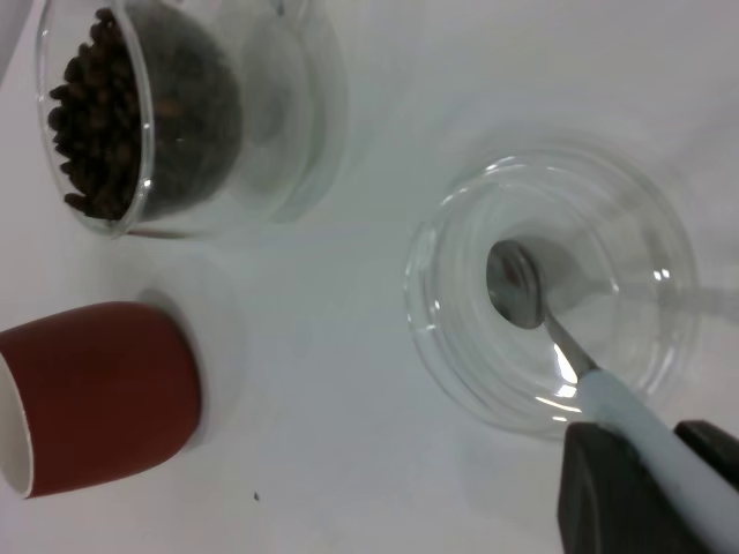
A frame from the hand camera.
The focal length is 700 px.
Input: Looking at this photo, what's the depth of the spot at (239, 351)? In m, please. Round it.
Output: It's roughly 0.34 metres from the lens.
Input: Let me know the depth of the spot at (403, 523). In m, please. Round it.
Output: It's 0.28 metres away.
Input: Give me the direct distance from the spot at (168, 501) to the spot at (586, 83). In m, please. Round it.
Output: Roughly 0.35 metres in a straight line.
